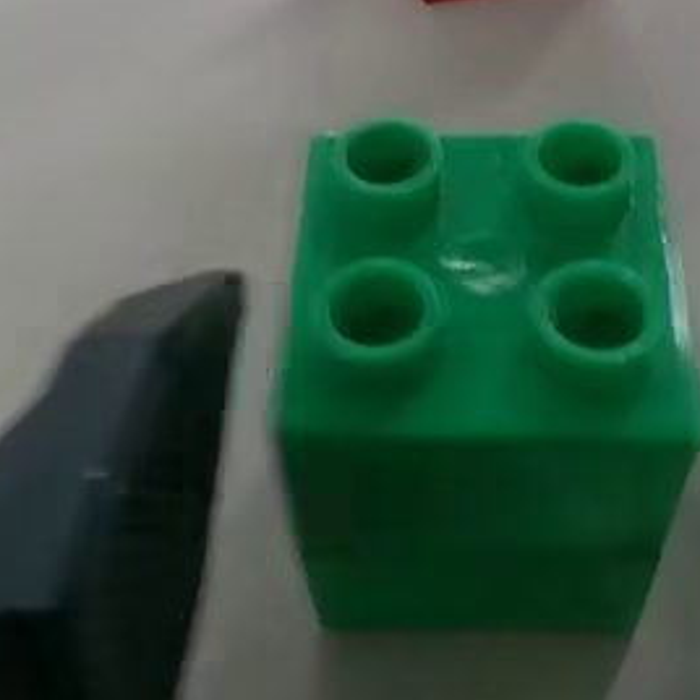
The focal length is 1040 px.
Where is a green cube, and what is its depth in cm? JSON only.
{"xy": [494, 411], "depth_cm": 7.9}
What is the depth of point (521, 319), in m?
0.084
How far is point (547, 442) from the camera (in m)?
0.078
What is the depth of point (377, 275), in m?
0.082
